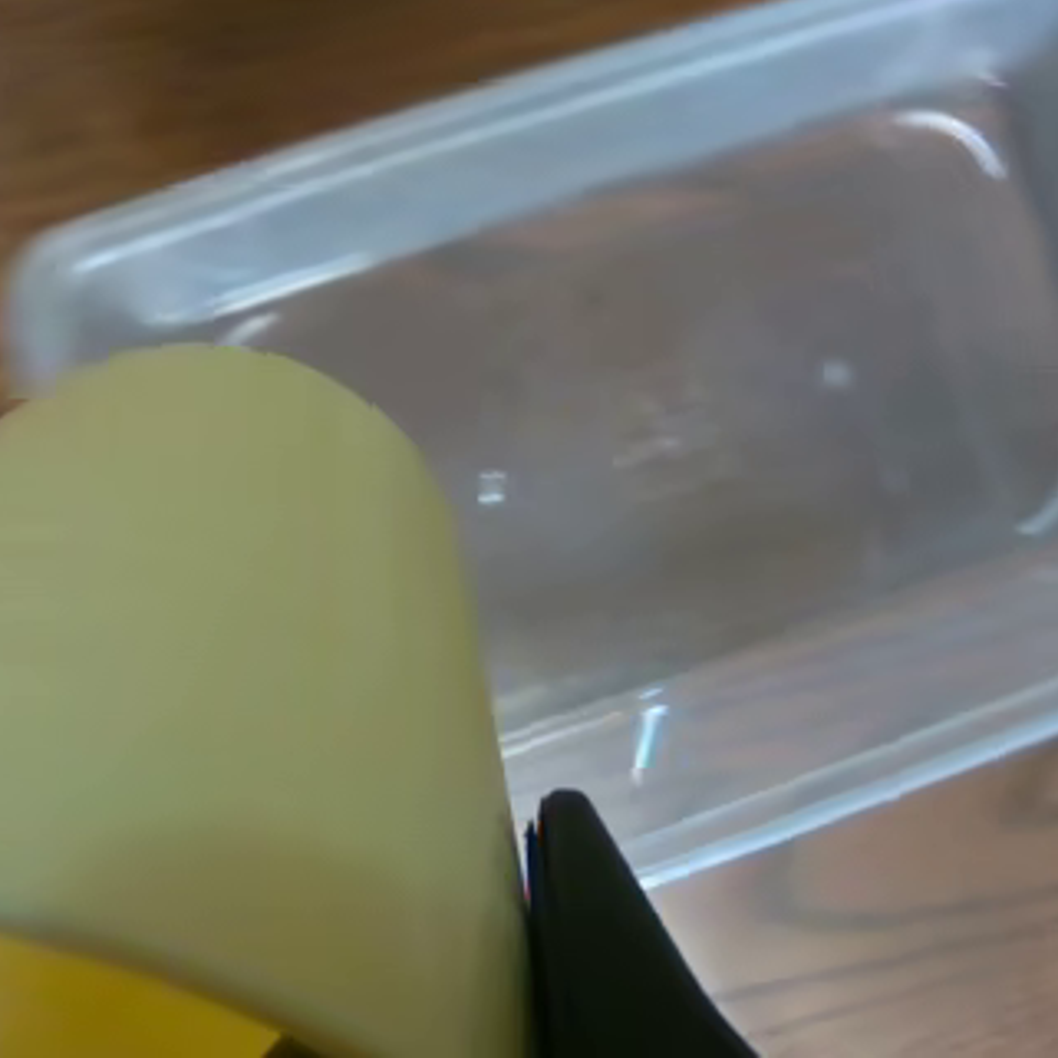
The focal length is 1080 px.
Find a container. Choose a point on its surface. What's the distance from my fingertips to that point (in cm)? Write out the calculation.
Where the fingertips would meet: pixel (486, 864), depth ≈ 9.5 cm
Container: pixel (908, 466), depth ≈ 35.6 cm
Forward = object depth − fingertip depth = 35.6 − 9.5 = 26.1 cm
Right of the fingertips ≈ 13.8 cm
Down from the fingertips ≈ -4.0 cm
Straight-line distance = √(forward² + right² + down²) = √(26.1² + 13.8² + (-4.0)²) = 29.8 cm
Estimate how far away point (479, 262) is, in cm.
33.6
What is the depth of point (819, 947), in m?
0.360
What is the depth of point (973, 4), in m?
0.267
